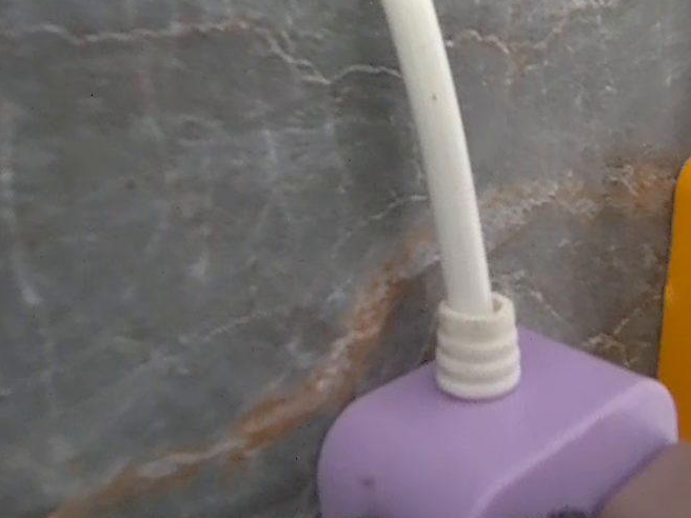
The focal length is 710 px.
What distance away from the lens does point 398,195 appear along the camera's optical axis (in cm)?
11.4

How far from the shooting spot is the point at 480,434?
0.100 meters

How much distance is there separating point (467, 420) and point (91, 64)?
0.217ft

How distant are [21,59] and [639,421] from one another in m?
0.094

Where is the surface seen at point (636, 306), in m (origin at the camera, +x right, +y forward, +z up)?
(0.066, 0.154, -0.010)

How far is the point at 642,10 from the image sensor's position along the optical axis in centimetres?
13.9

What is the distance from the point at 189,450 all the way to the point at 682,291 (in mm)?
112

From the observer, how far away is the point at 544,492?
0.312ft

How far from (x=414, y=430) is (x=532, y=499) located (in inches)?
0.73

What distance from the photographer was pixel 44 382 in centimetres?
9.2

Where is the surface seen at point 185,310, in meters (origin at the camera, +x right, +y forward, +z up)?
(-0.020, 0.099, -0.006)

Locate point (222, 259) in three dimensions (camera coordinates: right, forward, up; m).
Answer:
(-0.016, 0.100, 0.001)

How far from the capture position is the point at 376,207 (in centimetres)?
11.2

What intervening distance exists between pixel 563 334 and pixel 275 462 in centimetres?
6.3

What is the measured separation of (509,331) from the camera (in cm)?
10.8

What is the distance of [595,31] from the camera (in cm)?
13.3

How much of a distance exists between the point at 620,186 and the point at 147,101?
0.099m

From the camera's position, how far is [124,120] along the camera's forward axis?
0.295 ft
